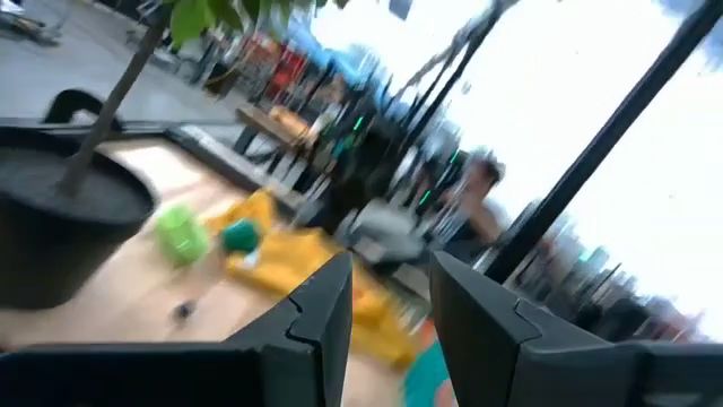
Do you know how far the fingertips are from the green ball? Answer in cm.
The gap is 43.4cm.
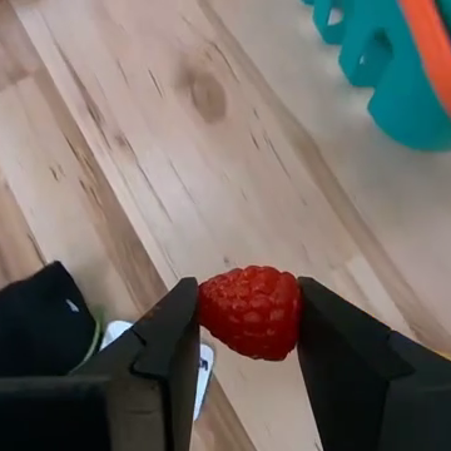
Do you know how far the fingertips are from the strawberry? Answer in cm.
The gap is 1.3cm.
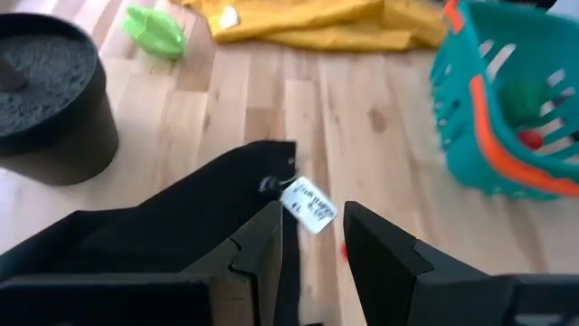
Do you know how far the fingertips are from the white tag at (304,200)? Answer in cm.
The gap is 16.9cm.
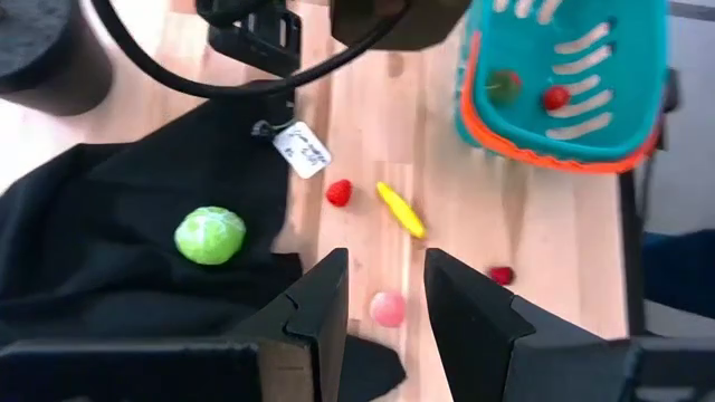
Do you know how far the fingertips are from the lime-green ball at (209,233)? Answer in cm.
The gap is 22.1cm.
